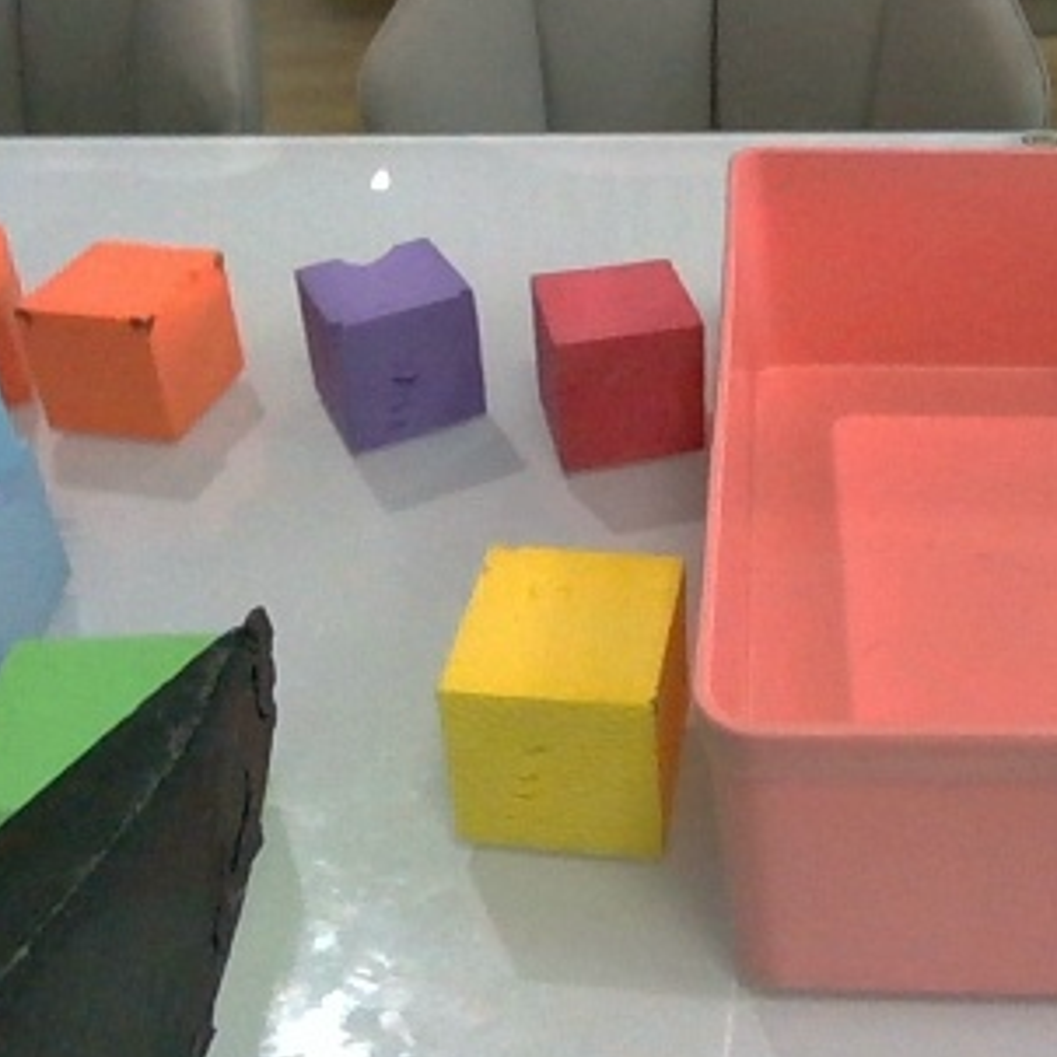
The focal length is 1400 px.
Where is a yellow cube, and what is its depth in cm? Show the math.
Pixel: (568, 698)
Edge pixels: (550, 850), (576, 547)
Apparent span = sqrt((576 - 550)^2 + (850 - 547)^2) = 304 px
Actual span: about 8.7 cm
Depth = focal length * actual span / apparent span = 1400 * 8.7 / 304 = 40.1 cm
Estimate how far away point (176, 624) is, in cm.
49.7
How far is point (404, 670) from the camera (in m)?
0.475
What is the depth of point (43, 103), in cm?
111.4
